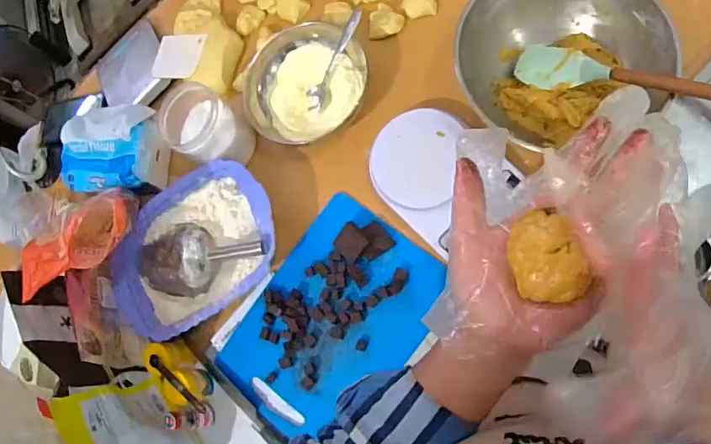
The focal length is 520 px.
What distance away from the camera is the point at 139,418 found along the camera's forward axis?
592 millimetres

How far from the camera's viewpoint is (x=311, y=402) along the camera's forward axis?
0.61 m

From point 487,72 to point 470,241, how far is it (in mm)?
378

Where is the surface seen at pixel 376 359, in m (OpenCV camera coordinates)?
(0.019, 0.164, 0.606)

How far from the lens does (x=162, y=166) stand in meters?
0.75

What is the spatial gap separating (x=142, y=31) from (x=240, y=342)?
557 mm

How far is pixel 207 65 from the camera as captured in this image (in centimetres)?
74.0

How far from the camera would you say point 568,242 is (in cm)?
26.6

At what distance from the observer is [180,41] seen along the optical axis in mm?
765

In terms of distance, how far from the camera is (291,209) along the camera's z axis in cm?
68.6

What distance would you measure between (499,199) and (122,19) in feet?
6.20

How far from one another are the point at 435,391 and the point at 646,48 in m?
0.49

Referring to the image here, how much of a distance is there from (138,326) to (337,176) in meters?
0.35

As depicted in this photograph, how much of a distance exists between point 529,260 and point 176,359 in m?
0.55

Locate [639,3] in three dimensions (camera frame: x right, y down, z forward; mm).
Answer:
(339, -269, 522)

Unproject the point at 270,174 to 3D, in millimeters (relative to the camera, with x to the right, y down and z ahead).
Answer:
(-119, -62, 707)

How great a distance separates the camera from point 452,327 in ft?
1.00

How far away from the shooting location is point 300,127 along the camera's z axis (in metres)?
0.67
